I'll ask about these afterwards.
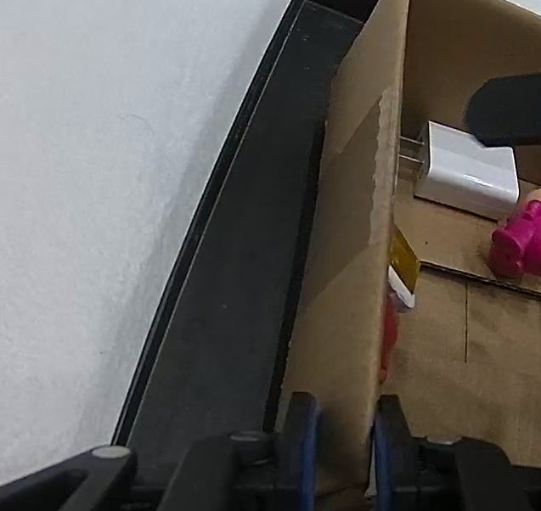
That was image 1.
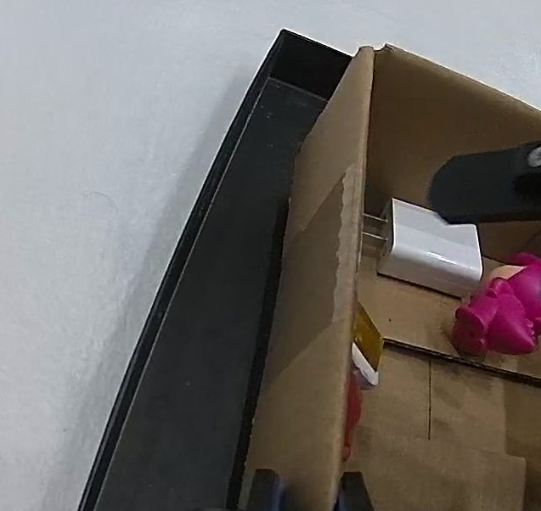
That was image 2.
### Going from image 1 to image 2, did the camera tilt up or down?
Up

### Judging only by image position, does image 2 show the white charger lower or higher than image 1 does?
Lower

